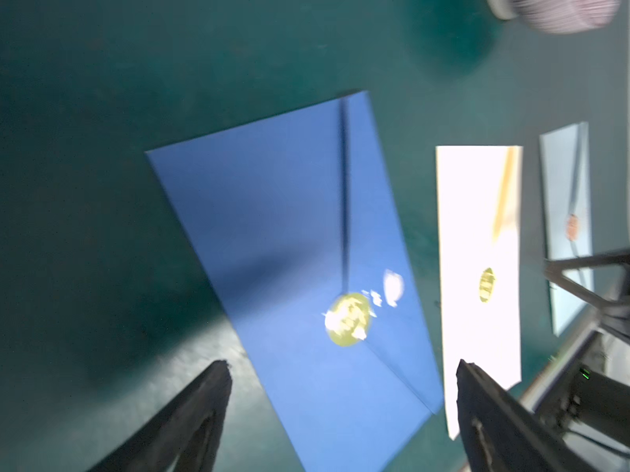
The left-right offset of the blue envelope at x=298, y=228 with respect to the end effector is 0.024 m to the left.
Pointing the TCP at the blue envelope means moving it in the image up.
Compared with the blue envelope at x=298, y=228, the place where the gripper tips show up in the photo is lower.
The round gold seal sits 0.062 m from the gripper's fingertips.
